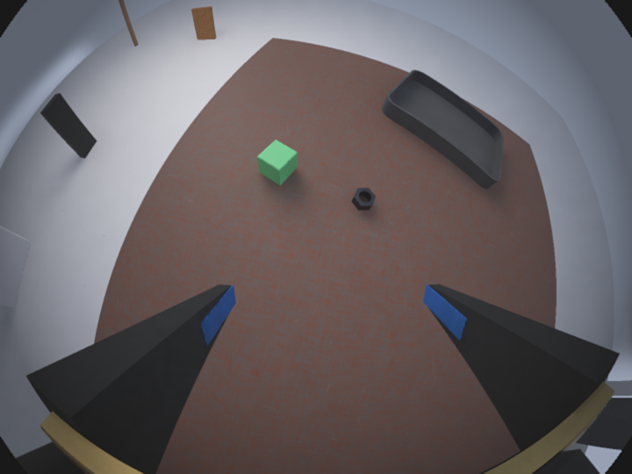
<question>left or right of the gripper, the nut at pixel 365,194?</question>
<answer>Relative to the gripper, the nut at pixel 365,194 is on the right.</answer>
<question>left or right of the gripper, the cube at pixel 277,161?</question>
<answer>Relative to the gripper, the cube at pixel 277,161 is on the left.</answer>
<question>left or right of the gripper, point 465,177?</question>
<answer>Relative to the gripper, point 465,177 is on the right.</answer>
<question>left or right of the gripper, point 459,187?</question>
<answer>Relative to the gripper, point 459,187 is on the right.</answer>
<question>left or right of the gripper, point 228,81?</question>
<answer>Relative to the gripper, point 228,81 is on the left.</answer>
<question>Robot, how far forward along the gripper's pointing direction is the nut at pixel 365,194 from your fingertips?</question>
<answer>The approach depth from the fingertips to the nut at pixel 365,194 is about 19.5 centimeters.</answer>
